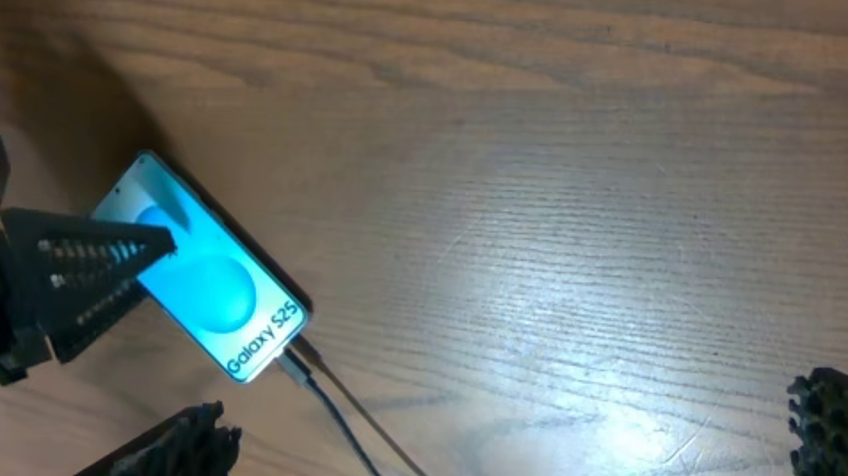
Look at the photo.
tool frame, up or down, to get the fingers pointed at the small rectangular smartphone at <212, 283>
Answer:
In the tool frame, the vertical direction toward the small rectangular smartphone at <212, 283> is down.
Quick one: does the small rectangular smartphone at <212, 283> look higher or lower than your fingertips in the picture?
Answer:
The small rectangular smartphone at <212, 283> is higher in the picture.
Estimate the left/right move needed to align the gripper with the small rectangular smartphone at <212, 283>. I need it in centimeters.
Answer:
With respect to the gripper tips, the lateral displacement of the small rectangular smartphone at <212, 283> is 17.2 cm to the left.
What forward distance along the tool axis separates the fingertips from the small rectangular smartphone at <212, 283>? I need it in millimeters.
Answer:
In the gripper's forward direction, the gap from the tips to the small rectangular smartphone at <212, 283> measures 234 mm.
